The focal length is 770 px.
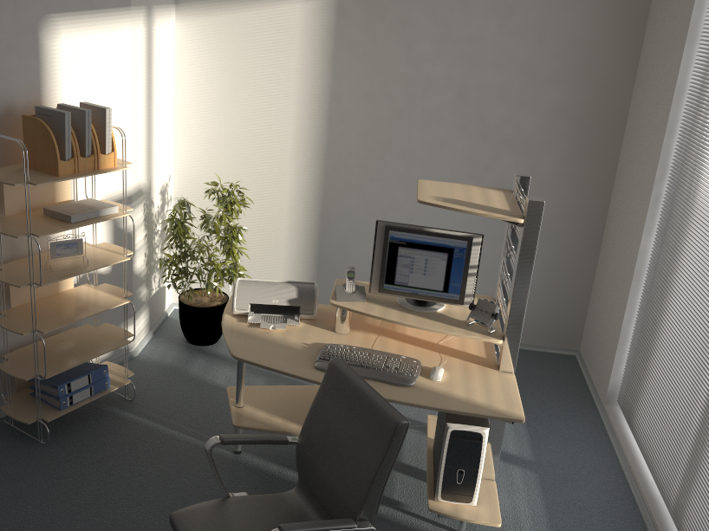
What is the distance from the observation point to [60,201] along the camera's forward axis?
13.4 ft

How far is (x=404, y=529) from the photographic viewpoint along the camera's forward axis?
3.60m

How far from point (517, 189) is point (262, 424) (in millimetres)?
1714

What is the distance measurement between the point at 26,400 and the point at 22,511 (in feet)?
2.51

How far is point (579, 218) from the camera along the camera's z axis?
17.1ft

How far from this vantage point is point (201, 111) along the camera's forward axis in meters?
5.20

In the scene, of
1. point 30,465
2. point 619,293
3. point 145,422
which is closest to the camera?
point 30,465

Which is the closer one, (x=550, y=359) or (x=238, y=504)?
(x=238, y=504)

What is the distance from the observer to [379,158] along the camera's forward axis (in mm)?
5200

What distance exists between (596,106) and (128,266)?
3141 millimetres

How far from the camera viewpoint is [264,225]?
5436 mm

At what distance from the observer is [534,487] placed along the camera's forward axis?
400 cm

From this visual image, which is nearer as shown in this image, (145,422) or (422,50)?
(145,422)

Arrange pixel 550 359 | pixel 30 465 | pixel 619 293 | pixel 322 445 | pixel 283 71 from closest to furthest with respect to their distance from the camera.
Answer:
pixel 322 445
pixel 30 465
pixel 619 293
pixel 283 71
pixel 550 359

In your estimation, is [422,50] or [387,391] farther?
[422,50]

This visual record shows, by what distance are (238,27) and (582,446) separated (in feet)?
11.0

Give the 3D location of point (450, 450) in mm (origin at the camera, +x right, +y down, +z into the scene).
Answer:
(432, 832, 3476)

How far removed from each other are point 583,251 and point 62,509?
3.61m

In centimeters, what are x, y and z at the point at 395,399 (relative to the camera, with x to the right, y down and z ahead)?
(17, 57, 326)

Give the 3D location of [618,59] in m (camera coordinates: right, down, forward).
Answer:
(1.68, -1.31, 4.85)

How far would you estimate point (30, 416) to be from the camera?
13.0ft

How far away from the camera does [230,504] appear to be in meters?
2.83

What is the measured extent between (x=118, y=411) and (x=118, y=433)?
0.72ft
